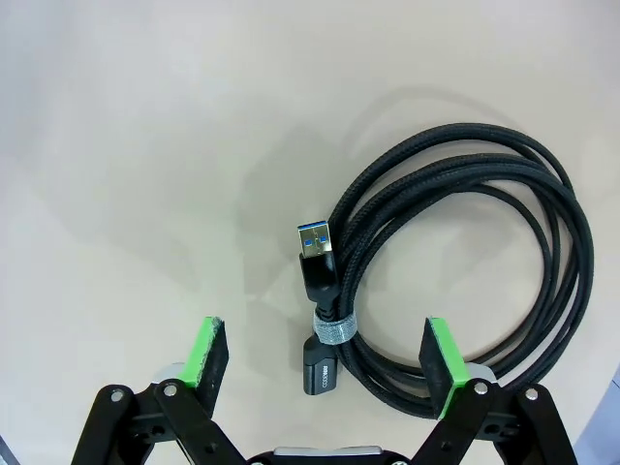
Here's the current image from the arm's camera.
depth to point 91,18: 12 centimeters
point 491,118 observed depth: 14 centimeters
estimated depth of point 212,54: 13 centimeters
